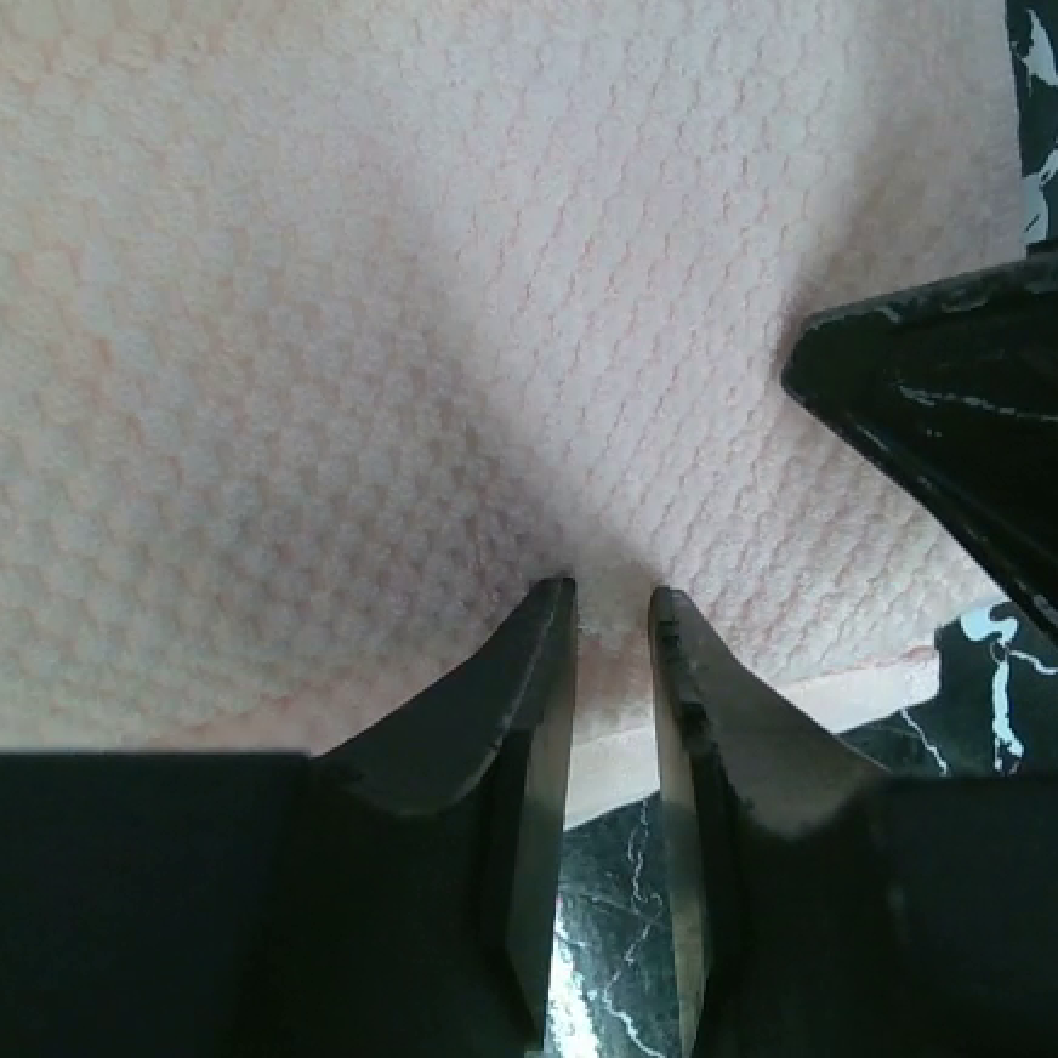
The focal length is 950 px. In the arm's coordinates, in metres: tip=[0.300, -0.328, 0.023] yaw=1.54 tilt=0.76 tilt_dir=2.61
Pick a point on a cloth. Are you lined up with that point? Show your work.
Cloth: at (333, 272)
Spot straight below the gripper: (612, 617)
Gap right in the image ≈ -0.040 m
Gap up in the image ≈ 0.052 m
Image right, in the arm's axes = (cos(yaw), sin(yaw)) = (cos(1.54), sin(1.54)) = (0.031, 1.000)
Image up, in the arm's axes = (-sin(yaw), cos(yaw)) = (-1.000, 0.031)
Move = gap right × image right + gap up × image up = -0.040 × (0.031, 1.000) + 0.052 × (-1.000, 0.031) = (-0.053, -0.038) m
Goal = tip + move = (0.300, -0.328) + (-0.053, -0.038) = (0.247, -0.366) m
Length of the move = √((-0.053)² + (-0.038)²) = 0.065 m
Lined up (within 0.02 m)? 0.065 ≥ 0.02, so no
